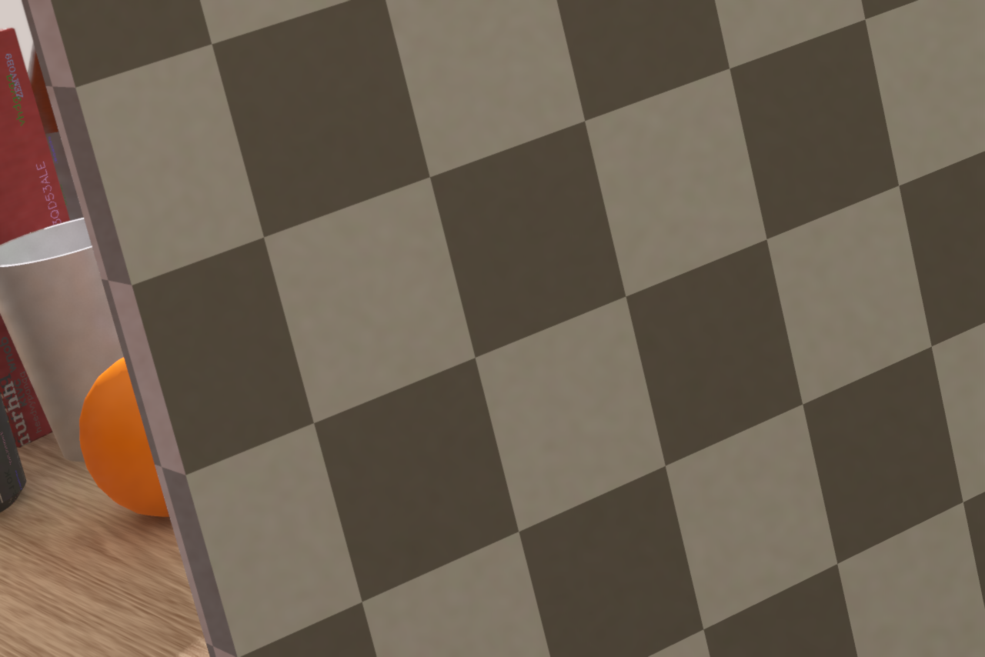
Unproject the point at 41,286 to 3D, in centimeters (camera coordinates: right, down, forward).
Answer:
(-21.3, -2.0, 122.2)

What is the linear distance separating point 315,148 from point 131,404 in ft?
1.413

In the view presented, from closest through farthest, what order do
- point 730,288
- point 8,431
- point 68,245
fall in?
point 730,288 → point 8,431 → point 68,245

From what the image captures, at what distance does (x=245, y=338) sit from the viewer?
2.250ft

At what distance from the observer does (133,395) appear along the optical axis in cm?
110.3

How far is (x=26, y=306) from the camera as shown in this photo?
1.230 metres

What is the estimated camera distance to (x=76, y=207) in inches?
59.95

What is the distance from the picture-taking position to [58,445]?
4.271ft

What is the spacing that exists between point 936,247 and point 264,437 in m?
0.239

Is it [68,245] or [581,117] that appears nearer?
[581,117]

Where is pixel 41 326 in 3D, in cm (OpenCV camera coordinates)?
(-21.5, -0.1, 123.1)

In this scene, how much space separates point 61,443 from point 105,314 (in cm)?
7.8

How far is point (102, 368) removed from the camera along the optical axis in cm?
123.8

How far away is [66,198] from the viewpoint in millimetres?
1524

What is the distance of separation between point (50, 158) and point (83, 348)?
137 millimetres

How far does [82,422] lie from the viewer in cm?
112.1

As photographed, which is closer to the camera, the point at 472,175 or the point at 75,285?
the point at 472,175

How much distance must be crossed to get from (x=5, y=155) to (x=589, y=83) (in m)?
0.633

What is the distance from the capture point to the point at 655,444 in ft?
2.492

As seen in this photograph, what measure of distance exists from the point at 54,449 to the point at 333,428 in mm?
619

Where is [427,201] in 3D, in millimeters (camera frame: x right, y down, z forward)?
(-18, -35, 711)

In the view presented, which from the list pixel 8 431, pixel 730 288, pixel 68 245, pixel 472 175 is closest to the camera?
pixel 472 175

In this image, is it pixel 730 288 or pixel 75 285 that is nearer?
pixel 730 288
